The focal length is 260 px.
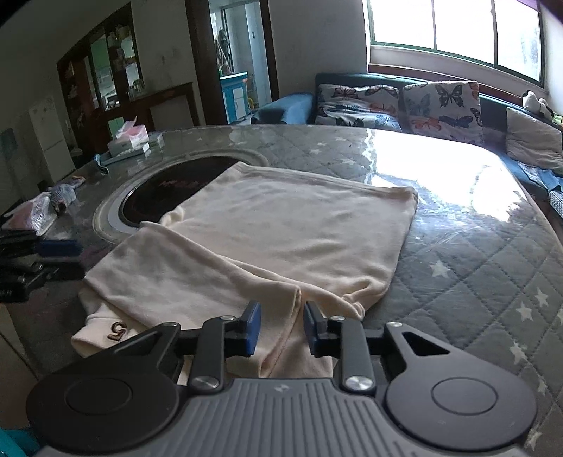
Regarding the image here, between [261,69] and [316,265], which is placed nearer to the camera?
[316,265]

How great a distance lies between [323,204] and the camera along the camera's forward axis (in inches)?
12.32

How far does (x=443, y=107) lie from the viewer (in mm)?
1414

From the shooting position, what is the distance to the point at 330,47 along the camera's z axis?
1648mm

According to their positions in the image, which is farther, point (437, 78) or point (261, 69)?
point (261, 69)

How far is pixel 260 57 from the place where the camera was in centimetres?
364.1

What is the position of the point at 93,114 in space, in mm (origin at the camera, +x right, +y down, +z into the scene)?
(-3089, -2120, 3060)

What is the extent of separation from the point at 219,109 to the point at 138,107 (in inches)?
35.45

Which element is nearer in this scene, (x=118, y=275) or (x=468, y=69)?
(x=118, y=275)

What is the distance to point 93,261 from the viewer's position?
278 millimetres

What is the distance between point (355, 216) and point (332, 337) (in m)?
0.214

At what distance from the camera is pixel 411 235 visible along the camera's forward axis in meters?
0.259

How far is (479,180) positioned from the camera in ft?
1.135

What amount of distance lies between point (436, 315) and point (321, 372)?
4.34 inches

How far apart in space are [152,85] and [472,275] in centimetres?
328.2

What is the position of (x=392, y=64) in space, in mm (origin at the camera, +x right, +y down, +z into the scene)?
(1095, -1795, 1991)

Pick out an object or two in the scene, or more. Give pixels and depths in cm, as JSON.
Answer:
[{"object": "round black inset cooktop", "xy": [169, 193], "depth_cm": 40.0}, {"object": "tissue box", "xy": [128, 139], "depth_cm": 61.8}, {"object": "blue sofa", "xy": [292, 104], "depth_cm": 150.4}, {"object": "cream T-shirt", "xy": [282, 229], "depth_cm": 28.1}, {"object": "counter", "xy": [475, 267], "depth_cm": 21.1}]

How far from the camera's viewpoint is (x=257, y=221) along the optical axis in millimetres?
298
